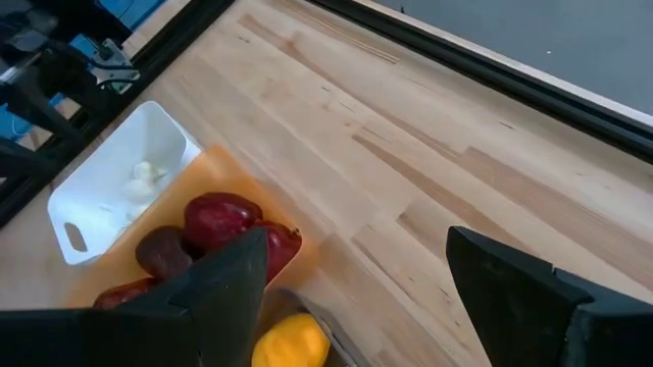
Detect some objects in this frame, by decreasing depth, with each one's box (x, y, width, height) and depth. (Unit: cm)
1. white garlic: [123, 179, 34, 24], 48.6 cm
2. white garlic: [127, 204, 22, 17], 47.5 cm
3. white garlic: [133, 161, 24, 20], 47.0 cm
4. white plastic tray: [48, 101, 153, 164], 46.5 cm
5. orange tray: [65, 147, 251, 160], 40.2 cm
6. yellow bell pepper: [252, 313, 79, 54], 27.6 cm

